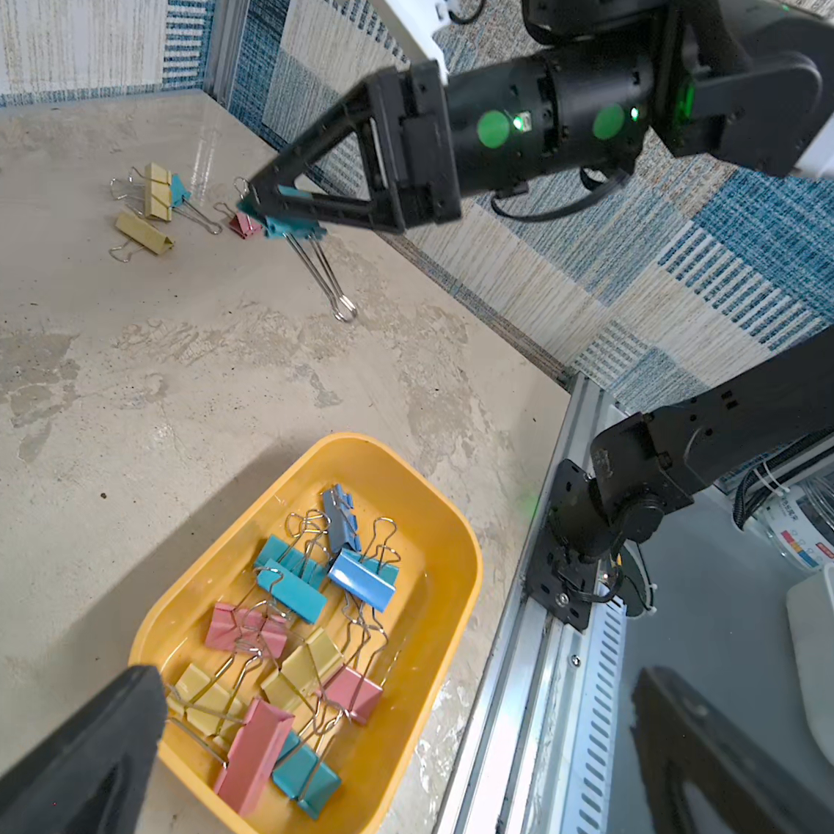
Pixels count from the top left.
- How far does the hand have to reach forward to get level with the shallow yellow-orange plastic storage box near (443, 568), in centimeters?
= 26
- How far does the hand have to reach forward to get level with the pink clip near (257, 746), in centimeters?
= 11
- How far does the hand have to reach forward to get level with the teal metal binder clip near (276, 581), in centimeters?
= 19
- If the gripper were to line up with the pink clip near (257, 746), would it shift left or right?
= left
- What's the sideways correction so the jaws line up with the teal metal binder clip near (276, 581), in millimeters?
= 87 to the left
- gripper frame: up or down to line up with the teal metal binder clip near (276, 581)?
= down
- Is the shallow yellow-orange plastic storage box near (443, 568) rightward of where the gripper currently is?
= yes
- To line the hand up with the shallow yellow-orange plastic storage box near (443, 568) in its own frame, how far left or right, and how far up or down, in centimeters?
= 3 to the right / 21 down
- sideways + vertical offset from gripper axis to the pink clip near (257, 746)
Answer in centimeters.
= 8 to the left / 20 down
